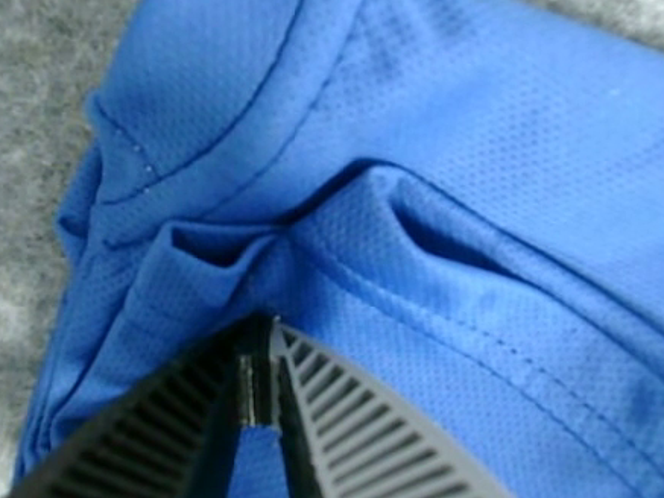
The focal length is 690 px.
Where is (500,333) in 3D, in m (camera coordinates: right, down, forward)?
(0.032, 0.016, 0.134)

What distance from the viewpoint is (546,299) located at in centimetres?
13.3

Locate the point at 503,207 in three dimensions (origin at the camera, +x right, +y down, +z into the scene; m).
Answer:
(0.031, -0.008, 0.126)

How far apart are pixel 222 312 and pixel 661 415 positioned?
0.281ft

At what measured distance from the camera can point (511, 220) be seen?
12.7cm

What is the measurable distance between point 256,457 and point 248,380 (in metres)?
0.022

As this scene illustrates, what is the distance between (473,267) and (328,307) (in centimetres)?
2.8

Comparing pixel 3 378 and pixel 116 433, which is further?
pixel 3 378

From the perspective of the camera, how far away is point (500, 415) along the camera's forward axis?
0.137 meters

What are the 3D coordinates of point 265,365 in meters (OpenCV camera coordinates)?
(-0.011, 0.020, 0.116)

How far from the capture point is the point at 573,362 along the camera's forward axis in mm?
137

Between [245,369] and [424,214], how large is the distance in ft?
0.139

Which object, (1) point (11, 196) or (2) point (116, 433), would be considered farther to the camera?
(1) point (11, 196)

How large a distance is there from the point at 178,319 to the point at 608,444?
0.281 feet

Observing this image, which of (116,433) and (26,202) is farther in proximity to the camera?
(26,202)

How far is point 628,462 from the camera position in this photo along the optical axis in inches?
5.49

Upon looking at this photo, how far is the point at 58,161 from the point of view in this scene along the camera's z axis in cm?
12.1

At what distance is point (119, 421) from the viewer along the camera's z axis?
93 mm

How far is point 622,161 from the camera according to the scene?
0.409 ft

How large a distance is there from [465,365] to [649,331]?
0.113ft

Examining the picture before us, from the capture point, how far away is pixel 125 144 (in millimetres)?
115
